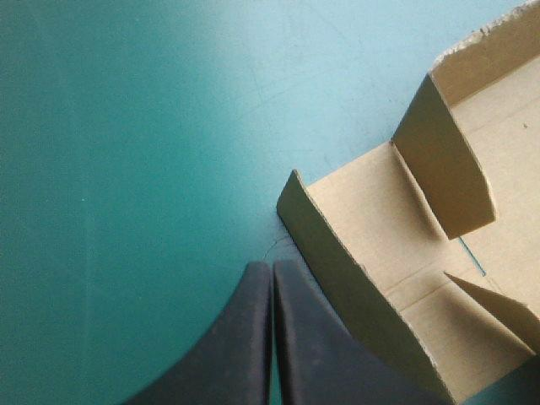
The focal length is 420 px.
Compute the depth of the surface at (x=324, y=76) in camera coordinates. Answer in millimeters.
The estimated depth of the surface at (x=324, y=76) from the camera is 344 mm.
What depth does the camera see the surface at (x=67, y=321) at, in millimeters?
In this image, the depth of the surface at (x=67, y=321) is roughly 302 mm.
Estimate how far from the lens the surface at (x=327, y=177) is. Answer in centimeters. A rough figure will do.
The surface at (x=327, y=177) appears at a camera distance of 31 cm.
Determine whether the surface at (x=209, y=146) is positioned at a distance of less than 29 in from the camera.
Yes.
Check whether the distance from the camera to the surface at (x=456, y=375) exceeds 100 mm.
Yes.
